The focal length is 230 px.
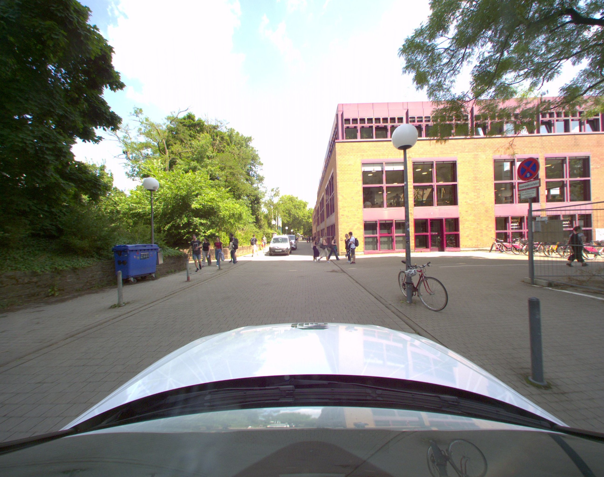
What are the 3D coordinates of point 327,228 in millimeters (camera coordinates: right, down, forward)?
(2630, -1078, 28053)

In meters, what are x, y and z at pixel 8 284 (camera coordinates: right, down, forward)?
(-7.06, 1.10, 5.37)

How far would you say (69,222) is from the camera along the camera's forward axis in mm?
6793

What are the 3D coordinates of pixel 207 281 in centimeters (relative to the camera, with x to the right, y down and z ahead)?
(-355, 157, 818)

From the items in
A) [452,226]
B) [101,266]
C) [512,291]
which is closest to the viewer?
[512,291]

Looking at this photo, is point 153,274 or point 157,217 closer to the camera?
point 153,274

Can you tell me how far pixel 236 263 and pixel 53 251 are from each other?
7.78 m

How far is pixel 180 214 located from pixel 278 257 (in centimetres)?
776

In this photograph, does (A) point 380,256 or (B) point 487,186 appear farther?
(B) point 487,186

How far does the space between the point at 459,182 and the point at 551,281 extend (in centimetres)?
1503

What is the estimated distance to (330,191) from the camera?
78.6 feet

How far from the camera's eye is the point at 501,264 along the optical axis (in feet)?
32.9

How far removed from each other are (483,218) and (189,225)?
904 inches

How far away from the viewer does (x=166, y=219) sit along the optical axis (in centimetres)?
1593

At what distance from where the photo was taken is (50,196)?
652cm

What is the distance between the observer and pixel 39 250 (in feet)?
21.1

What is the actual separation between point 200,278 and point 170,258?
129 inches

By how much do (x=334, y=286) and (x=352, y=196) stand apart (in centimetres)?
1244

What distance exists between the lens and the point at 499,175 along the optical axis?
23733 millimetres

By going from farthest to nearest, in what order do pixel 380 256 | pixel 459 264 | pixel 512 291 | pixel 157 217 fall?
pixel 157 217 > pixel 380 256 > pixel 459 264 > pixel 512 291

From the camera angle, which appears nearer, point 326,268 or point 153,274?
point 153,274

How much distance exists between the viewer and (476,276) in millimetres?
7369

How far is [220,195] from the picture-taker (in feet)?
58.4
